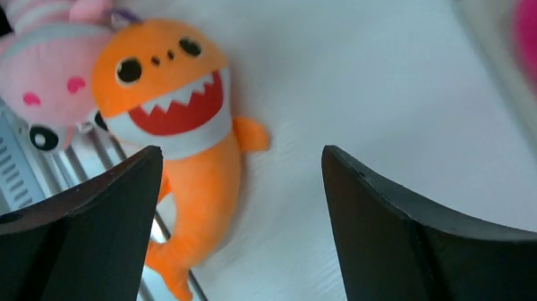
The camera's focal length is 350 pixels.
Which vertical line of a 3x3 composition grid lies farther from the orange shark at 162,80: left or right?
right
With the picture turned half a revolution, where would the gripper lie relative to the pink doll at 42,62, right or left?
left
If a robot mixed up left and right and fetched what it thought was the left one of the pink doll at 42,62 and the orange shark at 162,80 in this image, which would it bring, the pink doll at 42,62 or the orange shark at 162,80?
the orange shark
